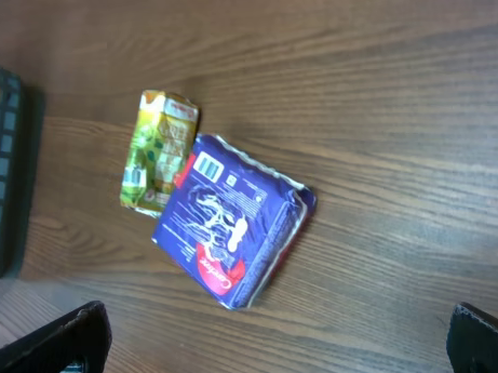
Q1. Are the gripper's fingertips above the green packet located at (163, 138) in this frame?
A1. no

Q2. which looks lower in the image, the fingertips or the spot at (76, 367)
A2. the spot at (76, 367)

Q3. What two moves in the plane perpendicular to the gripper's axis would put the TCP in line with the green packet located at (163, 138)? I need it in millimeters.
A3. 128 mm to the left, 36 mm down

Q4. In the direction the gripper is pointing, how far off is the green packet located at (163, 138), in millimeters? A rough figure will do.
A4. 306 mm

